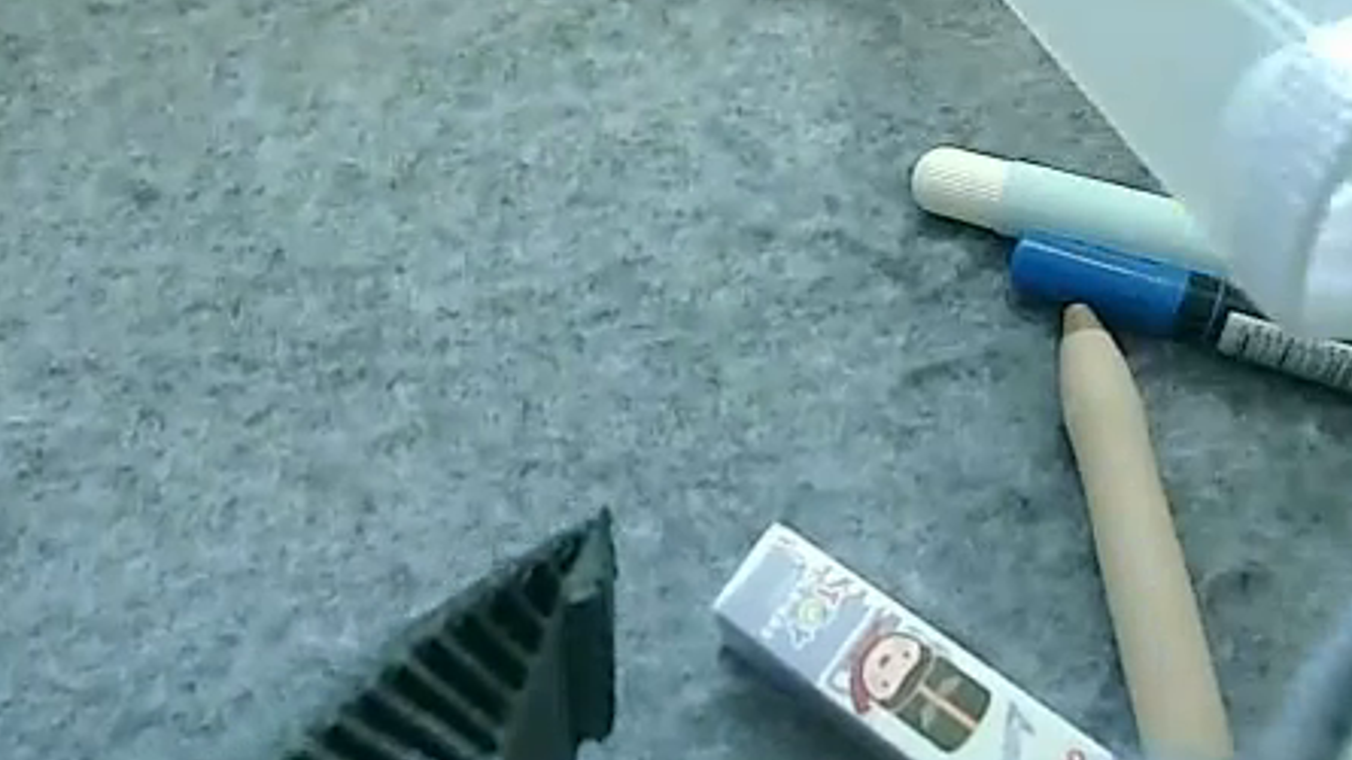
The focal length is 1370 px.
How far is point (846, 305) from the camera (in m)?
0.221
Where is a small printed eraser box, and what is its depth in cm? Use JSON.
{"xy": [909, 691], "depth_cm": 17.4}
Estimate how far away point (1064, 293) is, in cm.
21.2
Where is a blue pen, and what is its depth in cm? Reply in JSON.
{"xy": [1137, 293], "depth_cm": 20.7}
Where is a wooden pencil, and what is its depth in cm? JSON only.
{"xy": [1143, 536], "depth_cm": 18.8}
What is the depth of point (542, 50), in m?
0.258
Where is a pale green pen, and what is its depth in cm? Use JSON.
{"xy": [1046, 196], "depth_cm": 21.7}
